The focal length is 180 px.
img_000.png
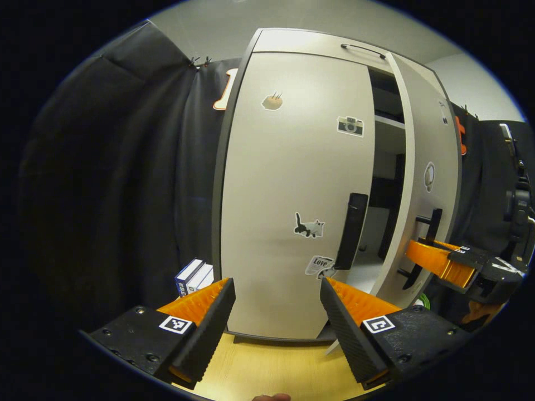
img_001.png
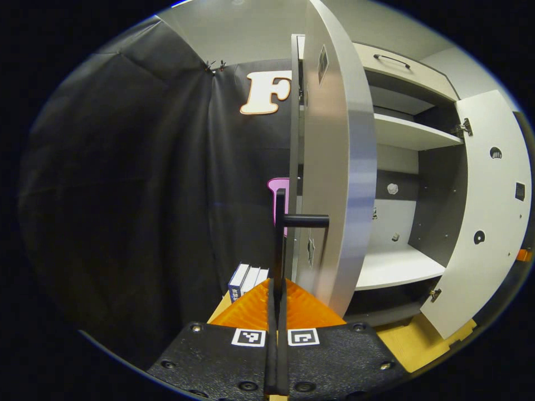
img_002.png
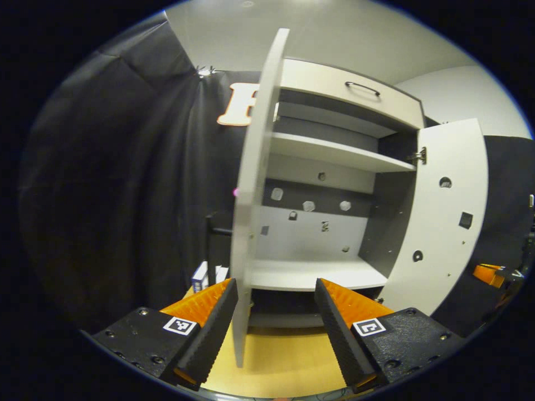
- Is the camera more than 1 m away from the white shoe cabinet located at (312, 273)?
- No.
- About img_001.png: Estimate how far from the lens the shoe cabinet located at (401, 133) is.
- Around 0.333 m.
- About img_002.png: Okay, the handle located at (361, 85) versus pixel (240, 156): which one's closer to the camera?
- The handle located at (361, 85).
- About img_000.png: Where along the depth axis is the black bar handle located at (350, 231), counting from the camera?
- Around 0.233 m.
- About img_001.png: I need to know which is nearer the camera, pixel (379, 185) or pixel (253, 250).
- Pixel (379, 185).
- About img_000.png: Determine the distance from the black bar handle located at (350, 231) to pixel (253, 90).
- Around 0.301 m.
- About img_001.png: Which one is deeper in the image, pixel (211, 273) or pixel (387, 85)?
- Pixel (211, 273).
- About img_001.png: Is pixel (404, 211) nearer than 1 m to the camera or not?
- Yes.
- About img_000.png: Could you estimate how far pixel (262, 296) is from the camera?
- Around 0.304 m.
